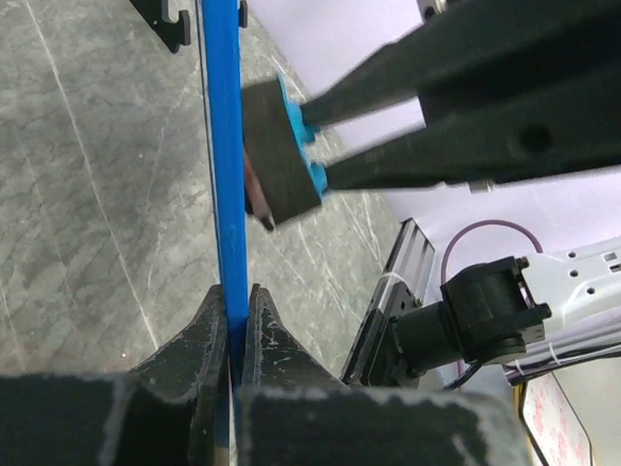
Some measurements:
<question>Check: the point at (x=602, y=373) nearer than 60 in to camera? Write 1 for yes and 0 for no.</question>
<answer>1</answer>
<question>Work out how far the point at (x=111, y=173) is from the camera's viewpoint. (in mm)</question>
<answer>About 309 mm.</answer>
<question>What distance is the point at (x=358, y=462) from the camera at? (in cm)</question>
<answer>Somewhere near 3.1 cm.</answer>
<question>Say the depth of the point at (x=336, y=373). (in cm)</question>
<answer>Looks like 41.1 cm.</answer>
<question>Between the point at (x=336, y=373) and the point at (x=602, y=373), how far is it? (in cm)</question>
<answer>The distance is about 73.7 cm.</answer>
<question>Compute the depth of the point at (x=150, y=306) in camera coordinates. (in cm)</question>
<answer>About 28.4 cm.</answer>
